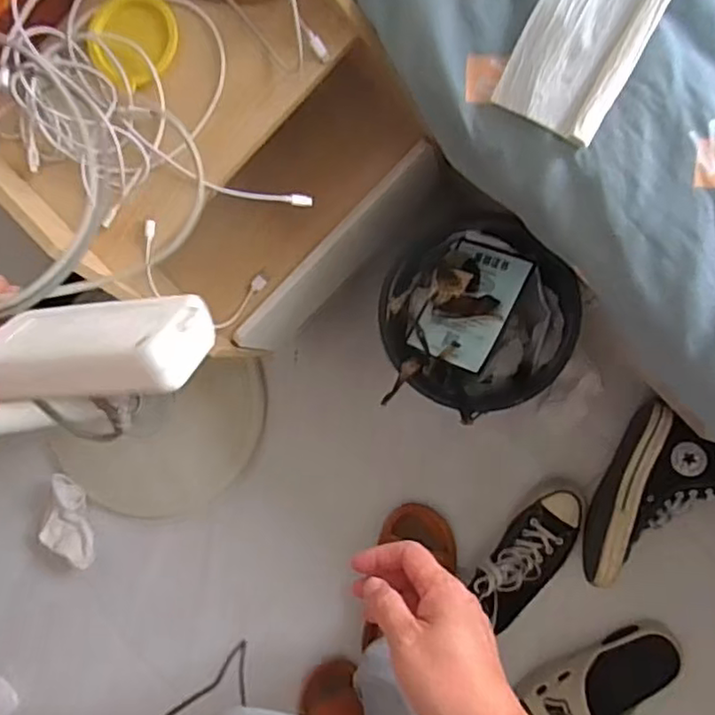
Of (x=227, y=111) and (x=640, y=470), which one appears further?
(x=640, y=470)

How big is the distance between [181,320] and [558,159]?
366 millimetres

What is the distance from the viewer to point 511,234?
30.65 inches

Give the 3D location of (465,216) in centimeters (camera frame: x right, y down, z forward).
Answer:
(13.6, -17.8, 80.9)

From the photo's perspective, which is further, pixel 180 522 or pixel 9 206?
pixel 180 522

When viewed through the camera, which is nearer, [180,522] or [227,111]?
[227,111]

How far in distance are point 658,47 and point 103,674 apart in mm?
1207

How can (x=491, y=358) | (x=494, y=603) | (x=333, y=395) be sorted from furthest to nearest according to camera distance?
(x=333, y=395), (x=494, y=603), (x=491, y=358)

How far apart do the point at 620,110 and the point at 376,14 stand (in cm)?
23.4

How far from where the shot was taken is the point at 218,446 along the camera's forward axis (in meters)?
1.077

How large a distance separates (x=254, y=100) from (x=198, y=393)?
548mm

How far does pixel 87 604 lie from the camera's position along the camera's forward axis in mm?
1112

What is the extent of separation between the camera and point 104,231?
0.643 m

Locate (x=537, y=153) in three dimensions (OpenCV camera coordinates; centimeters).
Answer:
(15.6, -17.6, 55.5)

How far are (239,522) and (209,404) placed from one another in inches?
8.02

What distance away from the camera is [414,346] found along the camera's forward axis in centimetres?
78.1

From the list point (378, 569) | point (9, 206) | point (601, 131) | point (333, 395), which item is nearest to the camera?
point (378, 569)

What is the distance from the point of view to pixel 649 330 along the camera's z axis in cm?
57.4

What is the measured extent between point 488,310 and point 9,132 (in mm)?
549

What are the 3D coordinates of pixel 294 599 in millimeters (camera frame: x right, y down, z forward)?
(-103, 397, 1074)

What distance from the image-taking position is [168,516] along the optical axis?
1084 millimetres

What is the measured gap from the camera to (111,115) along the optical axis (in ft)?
2.073

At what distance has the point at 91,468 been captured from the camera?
106.2cm
